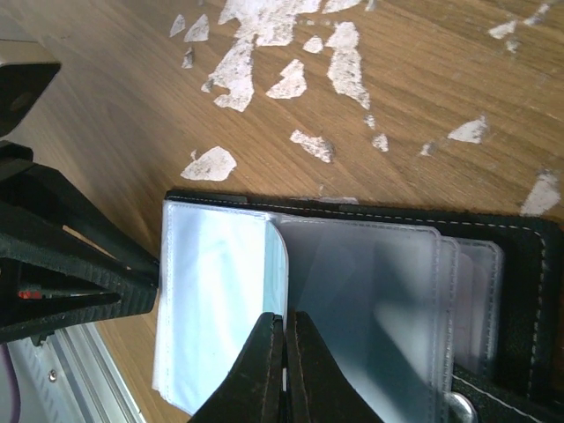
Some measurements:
The spot at (221, 263): how much farther than the spot at (360, 161)?
Around 1.2 in, I think.
In this picture, how far from the camera is the spot at (198, 73)?
Somewhere near 6.3 in.
Compare the depth of the spot at (31, 79) and the spot at (366, 296); which is closer to the camera?
Closer: the spot at (366, 296)
